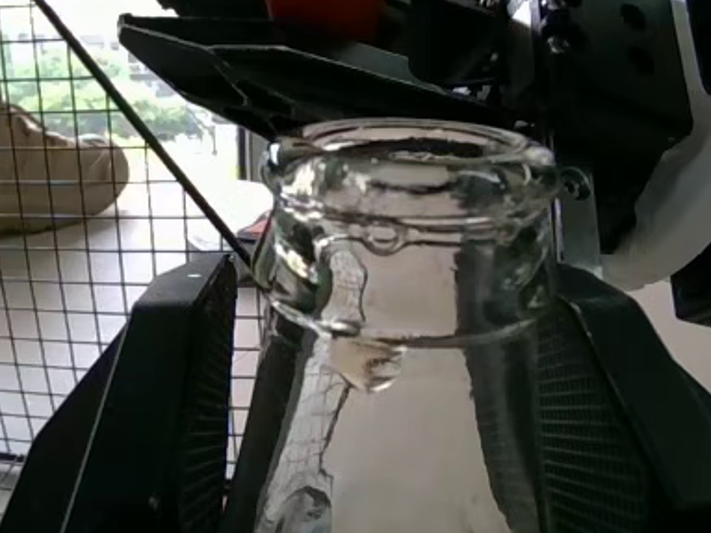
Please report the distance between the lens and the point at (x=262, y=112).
about 4.7in
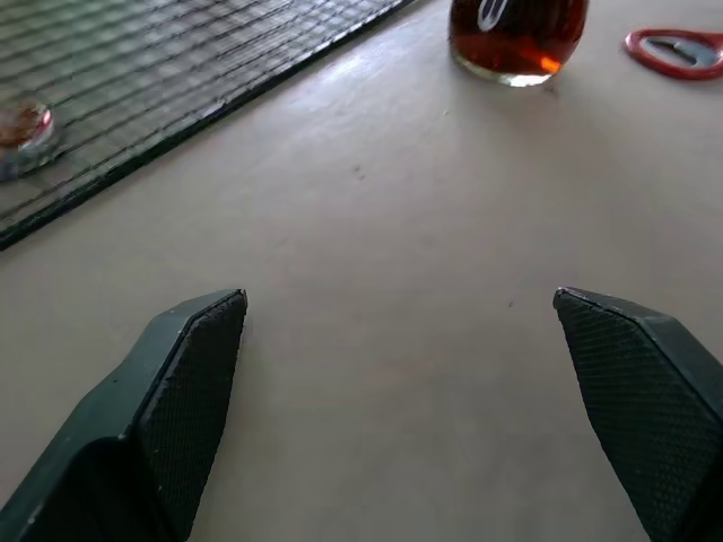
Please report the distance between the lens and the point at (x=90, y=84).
about 5.9in
